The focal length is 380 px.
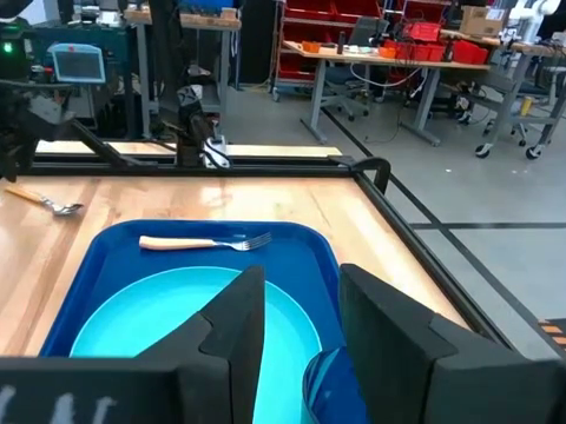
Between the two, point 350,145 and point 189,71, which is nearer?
point 189,71

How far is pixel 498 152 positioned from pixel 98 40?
3.349m

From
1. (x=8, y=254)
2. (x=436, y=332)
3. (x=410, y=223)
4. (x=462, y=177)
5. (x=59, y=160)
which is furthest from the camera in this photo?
(x=462, y=177)

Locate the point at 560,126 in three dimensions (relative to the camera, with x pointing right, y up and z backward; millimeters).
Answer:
(3201, 988, -4519)

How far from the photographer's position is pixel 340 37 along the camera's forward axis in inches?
128.25

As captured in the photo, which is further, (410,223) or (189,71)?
(410,223)

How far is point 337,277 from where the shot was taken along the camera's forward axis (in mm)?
517

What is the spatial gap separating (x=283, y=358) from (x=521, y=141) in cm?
417.1

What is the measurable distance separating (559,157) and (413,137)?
1.330 metres

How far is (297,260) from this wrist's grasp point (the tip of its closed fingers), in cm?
46.5

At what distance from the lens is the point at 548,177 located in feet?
10.318

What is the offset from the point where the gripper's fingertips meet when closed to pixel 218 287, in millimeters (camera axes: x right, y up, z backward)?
(-89, -80, -381)

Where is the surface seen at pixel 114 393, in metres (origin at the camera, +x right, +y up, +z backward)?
(-0.016, -0.017, -0.034)

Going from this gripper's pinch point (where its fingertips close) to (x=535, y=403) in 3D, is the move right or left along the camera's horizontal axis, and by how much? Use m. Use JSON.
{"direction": "right", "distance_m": 0.021}

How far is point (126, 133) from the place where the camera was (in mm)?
2796

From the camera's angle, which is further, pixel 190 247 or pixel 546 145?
pixel 546 145

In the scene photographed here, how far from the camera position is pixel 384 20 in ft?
11.331

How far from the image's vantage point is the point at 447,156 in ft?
10.888

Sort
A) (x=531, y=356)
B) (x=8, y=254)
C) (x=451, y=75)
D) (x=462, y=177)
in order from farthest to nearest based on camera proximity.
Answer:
(x=451, y=75) → (x=462, y=177) → (x=531, y=356) → (x=8, y=254)

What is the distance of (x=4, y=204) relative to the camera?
0.606 meters

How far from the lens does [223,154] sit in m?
0.802

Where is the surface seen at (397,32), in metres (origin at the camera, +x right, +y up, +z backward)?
(0.981, 1.544, -3.297)

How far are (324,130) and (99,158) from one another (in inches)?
117.24

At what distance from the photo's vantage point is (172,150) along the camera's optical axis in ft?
2.739

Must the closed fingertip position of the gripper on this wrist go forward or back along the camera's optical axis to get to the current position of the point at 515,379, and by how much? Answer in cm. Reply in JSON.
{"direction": "back", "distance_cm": 6.8}

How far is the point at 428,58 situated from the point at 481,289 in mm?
2120

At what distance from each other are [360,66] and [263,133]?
1.252m
